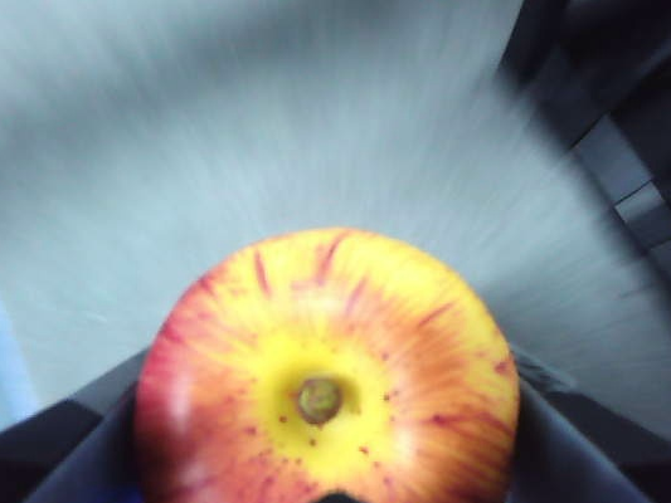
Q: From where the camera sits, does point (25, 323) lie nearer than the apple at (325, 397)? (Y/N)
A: N
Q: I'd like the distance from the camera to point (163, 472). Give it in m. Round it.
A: The camera is 0.09 m from point (163, 472).
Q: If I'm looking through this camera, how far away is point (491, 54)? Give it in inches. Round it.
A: Roughly 10 in.
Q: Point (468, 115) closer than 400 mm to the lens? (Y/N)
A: Y
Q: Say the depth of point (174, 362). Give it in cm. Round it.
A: Roughly 9 cm from the viewpoint.
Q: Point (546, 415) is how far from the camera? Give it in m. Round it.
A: 0.10 m from the camera.
